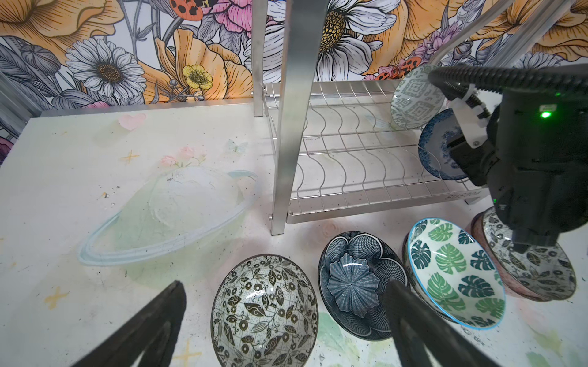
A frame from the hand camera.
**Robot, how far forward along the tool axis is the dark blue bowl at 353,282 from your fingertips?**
Approximately 13.7 cm.

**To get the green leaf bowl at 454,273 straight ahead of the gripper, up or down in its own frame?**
Down.

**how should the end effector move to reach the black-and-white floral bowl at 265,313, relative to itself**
2.5 cm to the left, 18.5 cm down and 10.7 cm forward.

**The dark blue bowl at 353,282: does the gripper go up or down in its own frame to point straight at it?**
Down.

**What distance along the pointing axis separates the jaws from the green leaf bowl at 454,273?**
Approximately 14.1 cm.

